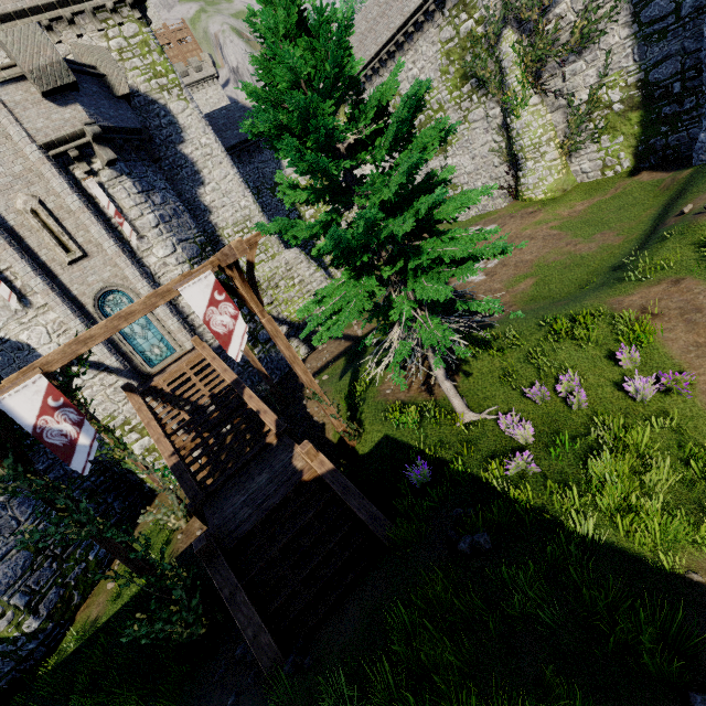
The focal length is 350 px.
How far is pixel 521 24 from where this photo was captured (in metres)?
19.4

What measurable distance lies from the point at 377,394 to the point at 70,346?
28.8ft

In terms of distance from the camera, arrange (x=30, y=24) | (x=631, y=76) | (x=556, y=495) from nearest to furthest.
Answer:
1. (x=556, y=495)
2. (x=30, y=24)
3. (x=631, y=76)

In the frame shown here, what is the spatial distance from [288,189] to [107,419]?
45.0 feet

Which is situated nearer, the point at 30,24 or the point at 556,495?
the point at 556,495

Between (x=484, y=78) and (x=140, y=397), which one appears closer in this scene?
(x=140, y=397)

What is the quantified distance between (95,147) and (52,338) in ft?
26.0

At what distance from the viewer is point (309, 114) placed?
20.7ft

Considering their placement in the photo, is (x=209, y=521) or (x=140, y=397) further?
(x=140, y=397)

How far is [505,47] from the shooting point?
20.2 meters

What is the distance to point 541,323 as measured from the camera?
11484mm

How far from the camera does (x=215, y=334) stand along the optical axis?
26.7 feet

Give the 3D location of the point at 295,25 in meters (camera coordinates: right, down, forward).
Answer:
(-1.10, -6.22, 6.71)

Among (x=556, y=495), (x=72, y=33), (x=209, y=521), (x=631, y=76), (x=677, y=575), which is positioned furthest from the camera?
(x=631, y=76)

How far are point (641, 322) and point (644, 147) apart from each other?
1593 cm

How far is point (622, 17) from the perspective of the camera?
1655 centimetres

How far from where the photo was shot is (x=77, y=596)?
43.3 ft

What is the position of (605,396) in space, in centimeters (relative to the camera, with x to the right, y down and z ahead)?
(610, 105, 854)

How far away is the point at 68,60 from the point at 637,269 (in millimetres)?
22709

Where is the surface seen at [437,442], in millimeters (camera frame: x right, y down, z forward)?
(2258, 2406, 9445)

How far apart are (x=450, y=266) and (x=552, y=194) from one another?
2076 cm

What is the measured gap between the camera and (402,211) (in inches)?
292

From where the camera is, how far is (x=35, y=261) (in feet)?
45.7
